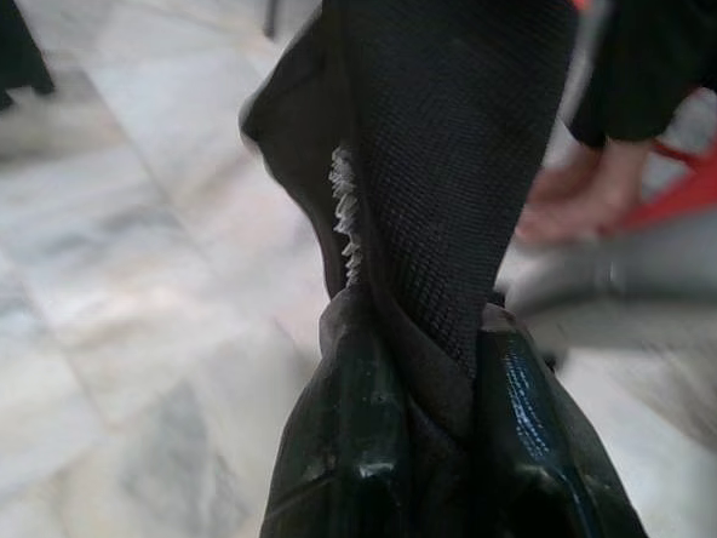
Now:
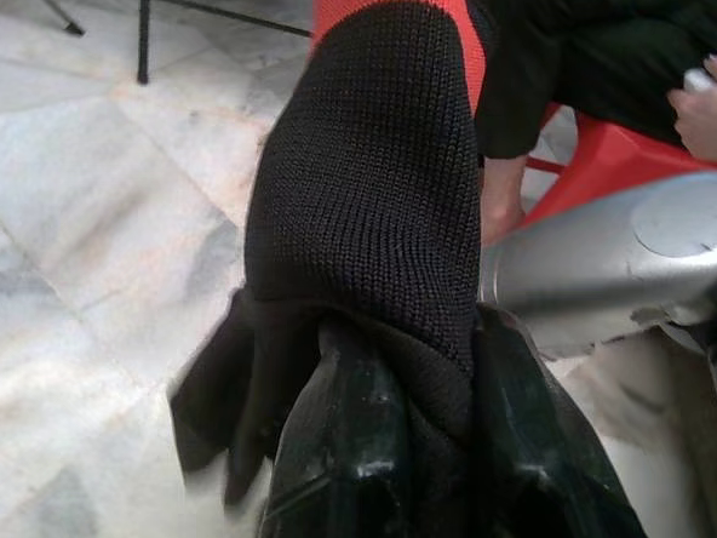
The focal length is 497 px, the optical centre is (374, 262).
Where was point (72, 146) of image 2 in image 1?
[204, 93]
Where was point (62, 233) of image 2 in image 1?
[191, 173]
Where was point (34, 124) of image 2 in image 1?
[174, 70]
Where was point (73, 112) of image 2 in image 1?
[207, 61]
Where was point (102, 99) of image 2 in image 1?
[233, 51]
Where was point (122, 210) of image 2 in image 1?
[244, 157]
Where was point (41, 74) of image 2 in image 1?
[182, 24]
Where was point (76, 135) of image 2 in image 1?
[209, 83]
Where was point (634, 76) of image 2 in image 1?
out of view
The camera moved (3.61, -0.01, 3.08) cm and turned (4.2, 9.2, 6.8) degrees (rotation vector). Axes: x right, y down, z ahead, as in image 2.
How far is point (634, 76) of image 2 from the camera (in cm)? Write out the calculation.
Same point in image 1: out of view, so can't triangulate
Estimated depth ≈ 65.8 cm
